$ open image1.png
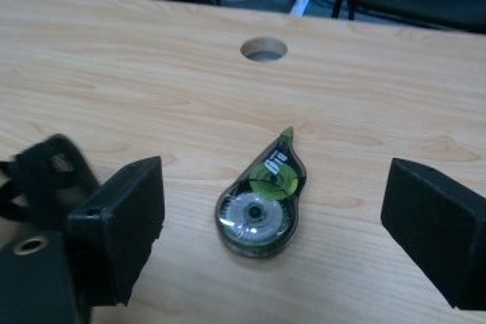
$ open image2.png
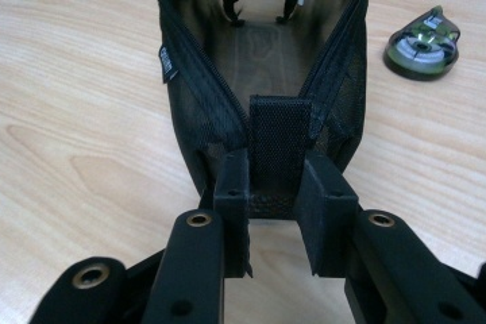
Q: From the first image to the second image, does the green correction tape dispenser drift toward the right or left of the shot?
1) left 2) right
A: 2
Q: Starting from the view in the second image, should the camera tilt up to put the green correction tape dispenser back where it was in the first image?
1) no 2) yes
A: 2
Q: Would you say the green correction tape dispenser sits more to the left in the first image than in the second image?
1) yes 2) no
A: 1
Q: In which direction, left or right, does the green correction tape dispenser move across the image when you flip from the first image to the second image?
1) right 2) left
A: 1
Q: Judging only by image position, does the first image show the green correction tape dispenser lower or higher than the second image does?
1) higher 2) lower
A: 2
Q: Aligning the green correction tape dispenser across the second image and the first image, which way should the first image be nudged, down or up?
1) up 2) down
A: 1
